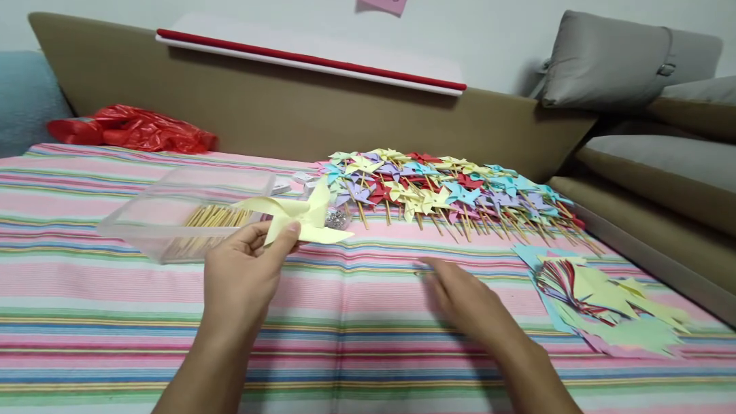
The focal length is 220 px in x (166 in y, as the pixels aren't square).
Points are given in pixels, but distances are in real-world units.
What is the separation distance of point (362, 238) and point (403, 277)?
0.13 meters

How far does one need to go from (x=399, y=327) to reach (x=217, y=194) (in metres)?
0.45

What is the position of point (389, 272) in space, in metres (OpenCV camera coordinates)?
(0.035, 0.148, 0.378)

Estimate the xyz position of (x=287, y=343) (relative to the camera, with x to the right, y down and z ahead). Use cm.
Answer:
(-9.4, 21.1, 25.8)

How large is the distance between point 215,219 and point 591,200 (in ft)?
3.10

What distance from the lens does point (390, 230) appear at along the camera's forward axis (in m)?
0.48

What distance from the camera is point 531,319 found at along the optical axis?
35.5cm

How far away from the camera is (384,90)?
0.60 meters

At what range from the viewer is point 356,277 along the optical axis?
0.37 metres

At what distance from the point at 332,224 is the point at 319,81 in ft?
1.76

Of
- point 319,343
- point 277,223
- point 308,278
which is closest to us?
point 277,223

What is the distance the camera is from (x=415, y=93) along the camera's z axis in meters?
0.60

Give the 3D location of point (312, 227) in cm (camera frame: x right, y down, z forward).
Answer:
(-6.3, 3.1, 24.2)

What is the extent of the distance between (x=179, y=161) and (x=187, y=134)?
4.59 inches

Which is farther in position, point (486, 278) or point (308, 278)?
point (486, 278)

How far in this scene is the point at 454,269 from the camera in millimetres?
305

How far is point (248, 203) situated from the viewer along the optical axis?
0.21 m

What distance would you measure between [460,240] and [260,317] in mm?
430

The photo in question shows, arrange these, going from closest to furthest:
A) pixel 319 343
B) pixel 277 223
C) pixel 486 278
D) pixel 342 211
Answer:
pixel 277 223 → pixel 319 343 → pixel 486 278 → pixel 342 211

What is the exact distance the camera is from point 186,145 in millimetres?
605

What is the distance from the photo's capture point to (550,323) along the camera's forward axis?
35.1cm

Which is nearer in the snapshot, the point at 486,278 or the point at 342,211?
the point at 486,278
